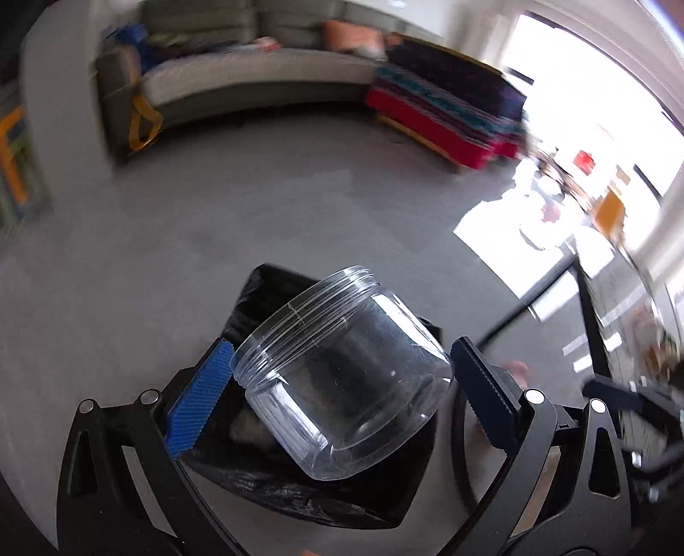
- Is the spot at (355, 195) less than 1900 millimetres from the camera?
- yes
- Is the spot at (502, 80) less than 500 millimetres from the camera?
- no
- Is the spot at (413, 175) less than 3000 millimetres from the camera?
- yes
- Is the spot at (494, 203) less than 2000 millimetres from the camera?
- yes
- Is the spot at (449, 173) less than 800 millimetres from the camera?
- no
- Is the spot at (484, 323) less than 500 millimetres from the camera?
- no
